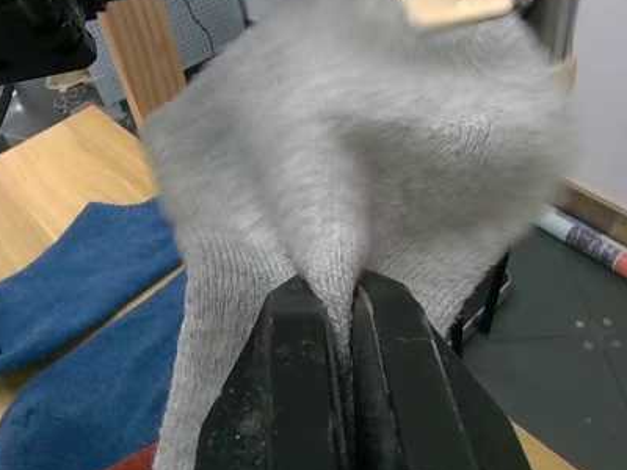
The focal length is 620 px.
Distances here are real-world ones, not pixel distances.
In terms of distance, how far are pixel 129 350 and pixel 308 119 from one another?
0.280 m

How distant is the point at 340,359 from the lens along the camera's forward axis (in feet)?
0.268

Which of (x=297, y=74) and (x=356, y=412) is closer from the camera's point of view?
(x=356, y=412)

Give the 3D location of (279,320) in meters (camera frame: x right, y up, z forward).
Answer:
(-0.004, -0.011, 0.078)

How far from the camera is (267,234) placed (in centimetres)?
10.6

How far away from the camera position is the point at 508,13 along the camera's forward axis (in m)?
0.112

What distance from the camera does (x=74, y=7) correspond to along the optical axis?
13.1 centimetres

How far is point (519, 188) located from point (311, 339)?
0.055 m

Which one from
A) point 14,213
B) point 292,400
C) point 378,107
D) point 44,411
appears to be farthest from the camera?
point 14,213

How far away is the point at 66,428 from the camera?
31.2 cm

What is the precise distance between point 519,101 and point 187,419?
7.9 centimetres

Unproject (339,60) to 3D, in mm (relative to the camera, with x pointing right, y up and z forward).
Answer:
(5, 32, 112)

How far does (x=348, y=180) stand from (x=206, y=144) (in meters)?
0.035

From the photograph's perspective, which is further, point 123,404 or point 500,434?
point 123,404

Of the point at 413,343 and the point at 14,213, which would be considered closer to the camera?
the point at 413,343

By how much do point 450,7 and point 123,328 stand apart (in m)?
0.306

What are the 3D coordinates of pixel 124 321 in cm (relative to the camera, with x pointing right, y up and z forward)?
(-11.6, -5.3, 36.9)

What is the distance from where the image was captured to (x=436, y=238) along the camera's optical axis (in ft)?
0.367

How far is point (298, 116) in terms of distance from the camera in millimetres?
110

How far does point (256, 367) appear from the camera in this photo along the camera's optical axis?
0.236ft

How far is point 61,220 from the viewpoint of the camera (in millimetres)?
455

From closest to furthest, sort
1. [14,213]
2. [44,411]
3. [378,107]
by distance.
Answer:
[378,107]
[44,411]
[14,213]
